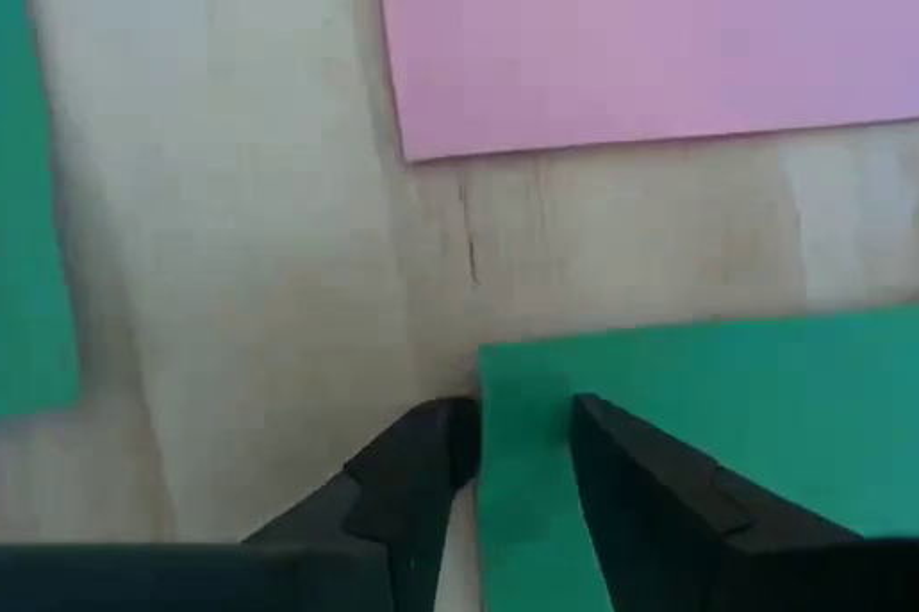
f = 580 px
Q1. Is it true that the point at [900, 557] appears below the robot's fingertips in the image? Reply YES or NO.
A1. YES.

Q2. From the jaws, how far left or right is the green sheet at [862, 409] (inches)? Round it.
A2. Probably 3 inches right.

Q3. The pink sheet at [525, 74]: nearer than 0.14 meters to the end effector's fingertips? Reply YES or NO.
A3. YES.

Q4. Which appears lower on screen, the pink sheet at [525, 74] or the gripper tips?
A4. In the shot, the gripper tips appear lower than the pink sheet at [525, 74].

